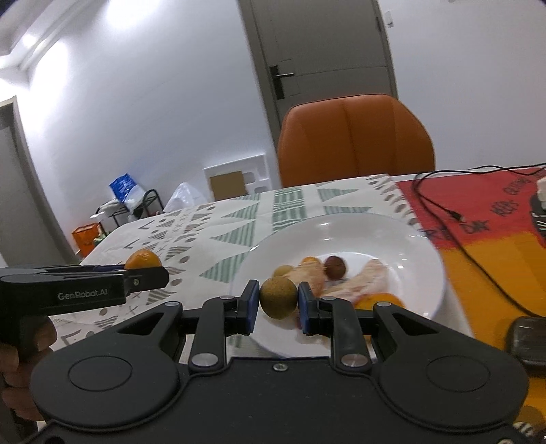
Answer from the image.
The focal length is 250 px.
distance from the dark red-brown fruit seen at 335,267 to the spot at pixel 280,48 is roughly 62.9in
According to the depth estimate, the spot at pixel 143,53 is 53.2in from the camera.
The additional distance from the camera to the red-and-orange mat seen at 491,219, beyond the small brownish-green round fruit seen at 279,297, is 6.7in.
